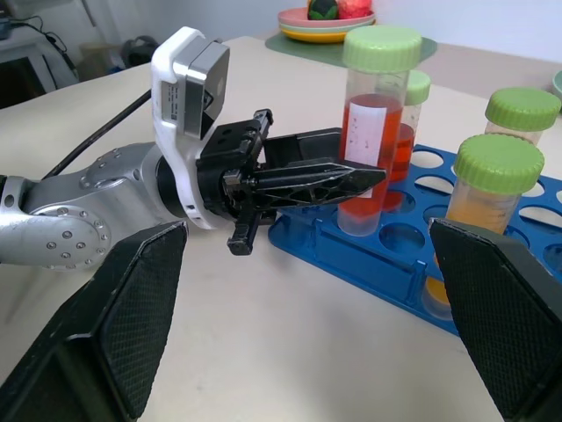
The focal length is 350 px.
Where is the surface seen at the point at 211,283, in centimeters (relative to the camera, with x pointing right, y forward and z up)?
(-4.9, 25.8, -5.5)

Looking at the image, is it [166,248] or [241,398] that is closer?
[166,248]

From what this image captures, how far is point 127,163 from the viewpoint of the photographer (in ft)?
0.71

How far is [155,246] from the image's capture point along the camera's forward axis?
7.9cm

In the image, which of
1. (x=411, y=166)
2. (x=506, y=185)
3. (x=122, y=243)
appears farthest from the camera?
(x=411, y=166)

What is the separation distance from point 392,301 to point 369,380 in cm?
5.2

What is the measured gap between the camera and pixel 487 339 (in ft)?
0.24

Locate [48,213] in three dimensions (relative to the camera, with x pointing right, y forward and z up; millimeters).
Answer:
(-138, 208, -2)

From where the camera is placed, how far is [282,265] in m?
0.27

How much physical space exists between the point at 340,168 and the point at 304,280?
106mm

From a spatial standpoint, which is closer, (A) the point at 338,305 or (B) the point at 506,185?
(B) the point at 506,185

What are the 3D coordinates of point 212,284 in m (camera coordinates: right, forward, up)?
(-0.048, 0.258, -0.055)

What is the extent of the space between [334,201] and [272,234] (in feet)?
0.31

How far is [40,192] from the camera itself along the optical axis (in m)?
0.22

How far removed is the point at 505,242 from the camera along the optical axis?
7.5cm

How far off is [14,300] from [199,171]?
18.8 cm

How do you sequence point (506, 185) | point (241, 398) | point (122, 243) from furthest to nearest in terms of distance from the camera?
point (241, 398) → point (506, 185) → point (122, 243)

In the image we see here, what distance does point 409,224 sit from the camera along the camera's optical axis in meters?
0.22

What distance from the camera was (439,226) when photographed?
0.10m

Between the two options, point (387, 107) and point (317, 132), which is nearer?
point (387, 107)

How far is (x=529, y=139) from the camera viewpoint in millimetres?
189

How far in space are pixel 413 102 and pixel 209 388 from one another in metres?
0.21

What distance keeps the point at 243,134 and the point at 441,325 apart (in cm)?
16.9
